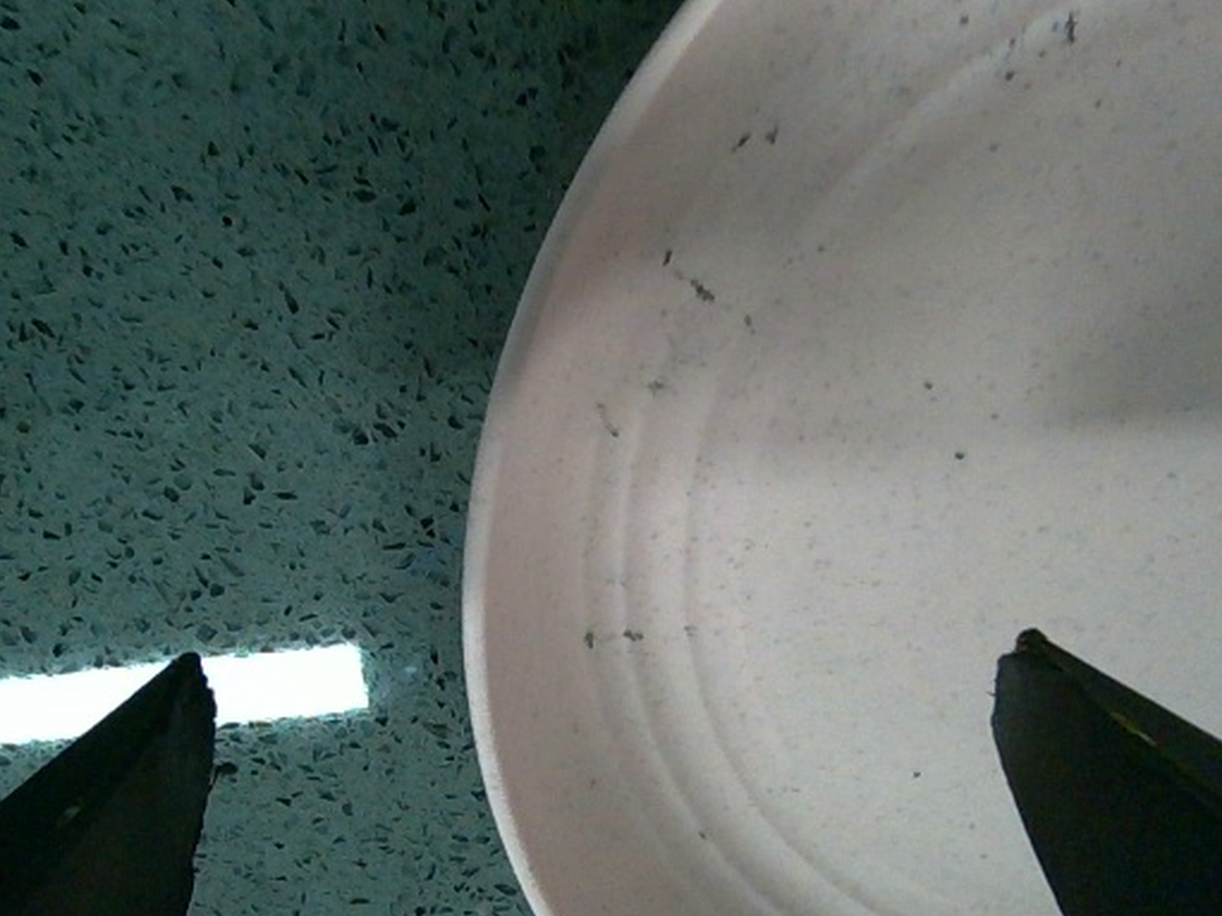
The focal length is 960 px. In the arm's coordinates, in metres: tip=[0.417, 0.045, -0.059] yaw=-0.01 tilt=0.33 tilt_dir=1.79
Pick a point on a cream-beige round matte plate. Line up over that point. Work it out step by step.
Cream-beige round matte plate: pixel (886, 376)
Spot straight below the gripper: (585, 595)
Offset right in the image: about 0.040 m
Offset up in the image: about 0.029 m
Image right, in the arm's axes = (cos(yaw), sin(yaw)) = (cos(-0.01), sin(-0.01)) = (1.000, -0.010)
Image up, in the arm's axes = (-sin(yaw), cos(yaw)) = (0.010, 1.000)
Move = offset right * image right + offset up * image up = 0.040 * (1.000, -0.010) + 0.029 * (0.010, 1.000) = (0.040, 0.029) m
New position = tip + move = (0.417, 0.045) + (0.040, 0.029) = (0.457, 0.074) m
Distance to move = sqrt(0.040^2 + 0.029^2) = 0.049 m
Lined up before moving (within 0.02 m)? 0.049 >= 0.02, so no
